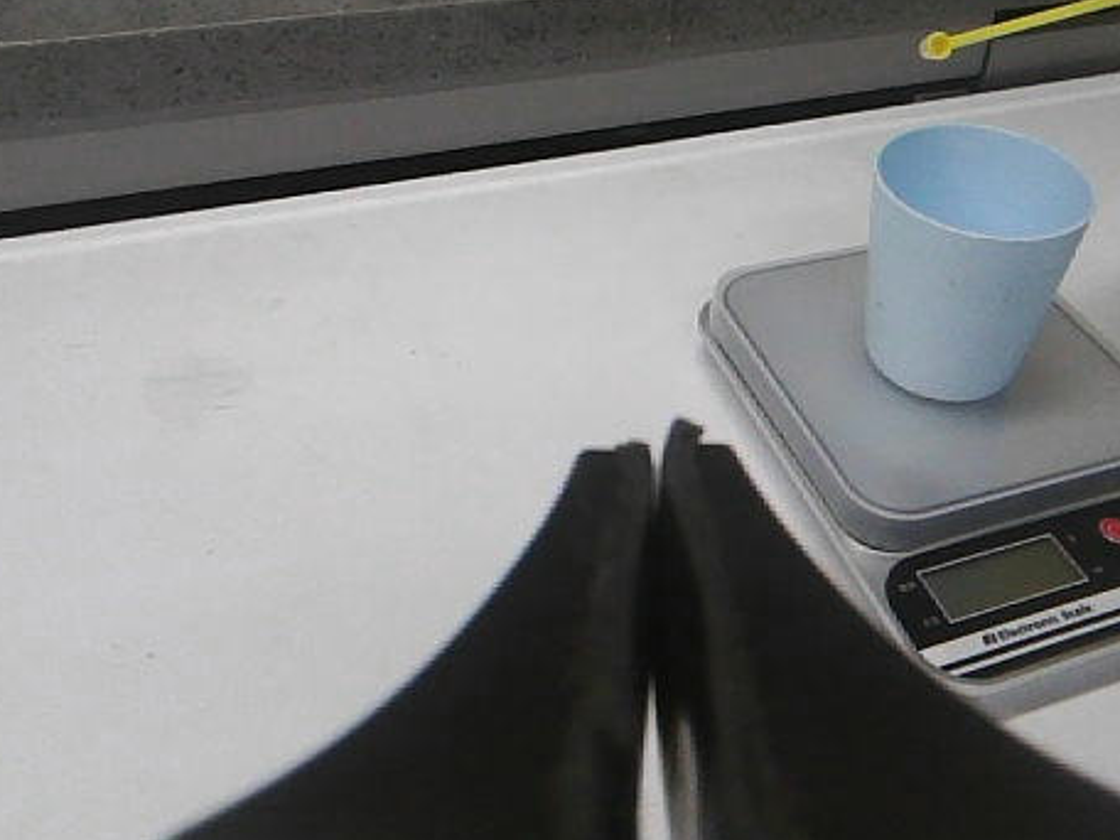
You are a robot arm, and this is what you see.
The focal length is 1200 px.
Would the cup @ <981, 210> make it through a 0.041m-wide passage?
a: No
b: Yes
a
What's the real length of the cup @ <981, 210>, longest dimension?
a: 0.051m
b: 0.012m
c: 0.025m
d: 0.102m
d
